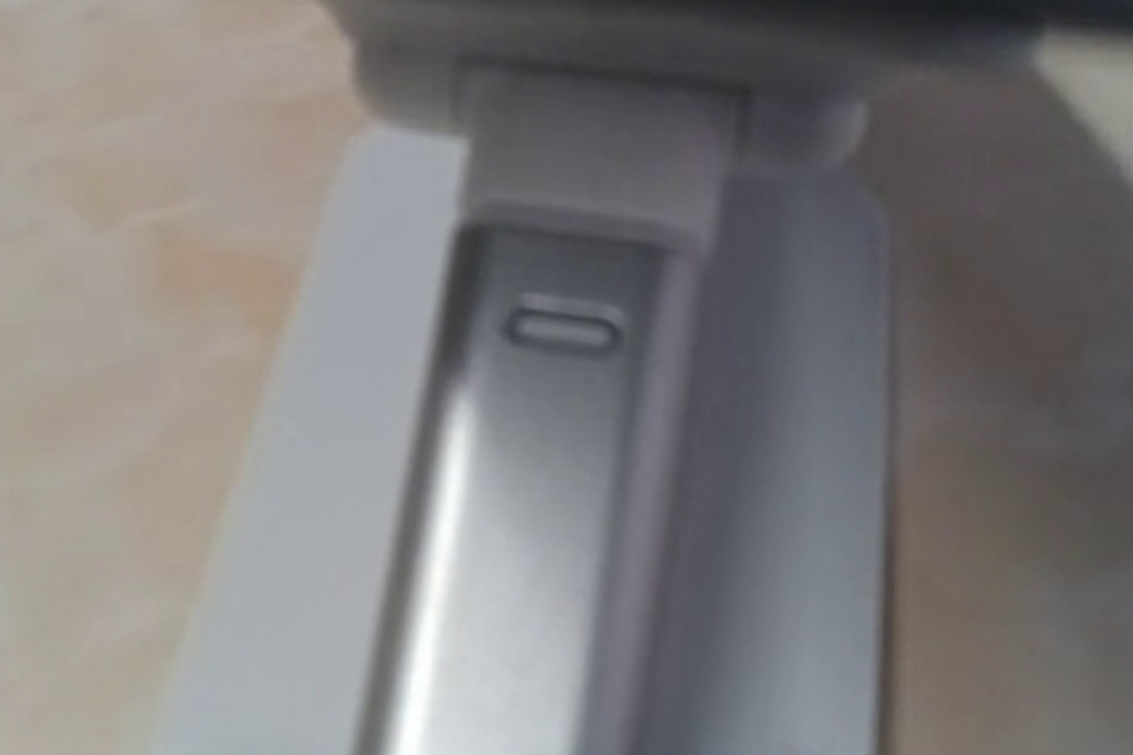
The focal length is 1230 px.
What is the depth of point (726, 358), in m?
0.133
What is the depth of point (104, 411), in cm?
14.2
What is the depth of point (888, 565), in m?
0.122
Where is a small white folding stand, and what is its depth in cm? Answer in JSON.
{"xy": [461, 597], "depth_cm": 8.4}
